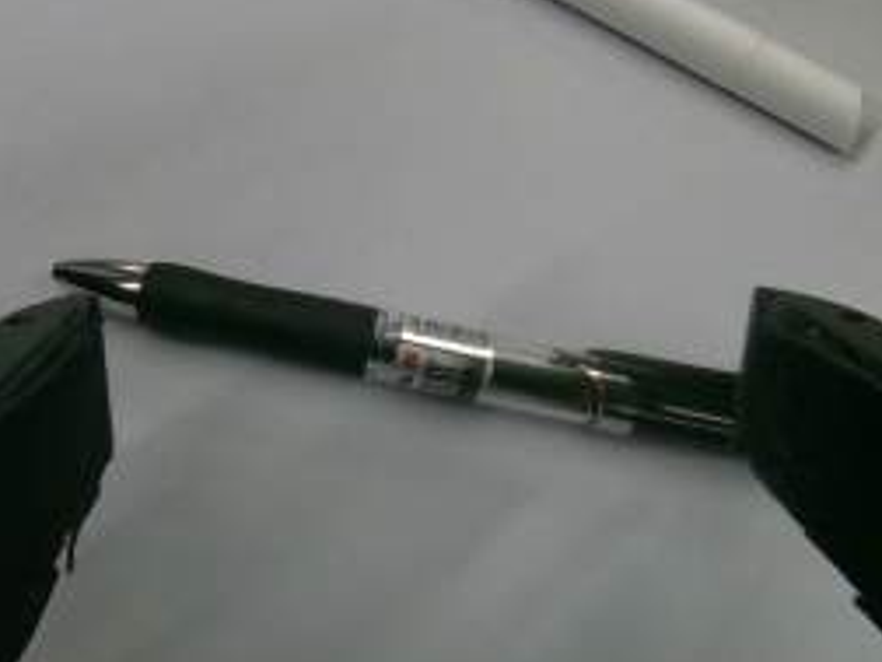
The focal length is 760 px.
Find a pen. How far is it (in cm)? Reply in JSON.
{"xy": [614, 390], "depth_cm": 12.2}
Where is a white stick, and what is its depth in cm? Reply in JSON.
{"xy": [757, 68], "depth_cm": 15.6}
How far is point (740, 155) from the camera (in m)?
0.156
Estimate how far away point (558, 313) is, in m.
0.135
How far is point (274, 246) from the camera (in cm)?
13.8
